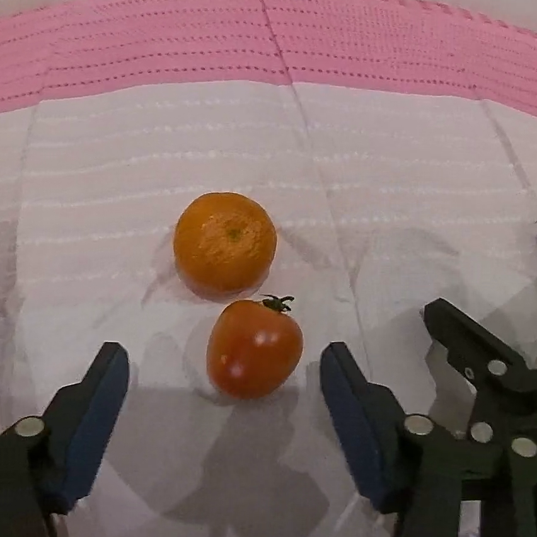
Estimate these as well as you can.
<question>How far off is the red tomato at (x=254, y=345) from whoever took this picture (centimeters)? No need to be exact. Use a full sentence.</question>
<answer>The distance between the lens and the red tomato at (x=254, y=345) is 12 cm.</answer>
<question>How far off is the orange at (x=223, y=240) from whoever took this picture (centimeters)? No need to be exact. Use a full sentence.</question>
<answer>The distance between the lens and the orange at (x=223, y=240) is 14 cm.</answer>
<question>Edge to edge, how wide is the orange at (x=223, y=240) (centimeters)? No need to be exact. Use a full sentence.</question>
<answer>The real width of the orange at (x=223, y=240) is roughly 4 cm.</answer>
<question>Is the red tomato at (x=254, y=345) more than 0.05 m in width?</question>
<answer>nope</answer>
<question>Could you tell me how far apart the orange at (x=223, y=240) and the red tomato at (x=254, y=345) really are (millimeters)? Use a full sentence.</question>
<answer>The segment joining the orange at (x=223, y=240) and the red tomato at (x=254, y=345) has a length of 38 mm.</answer>
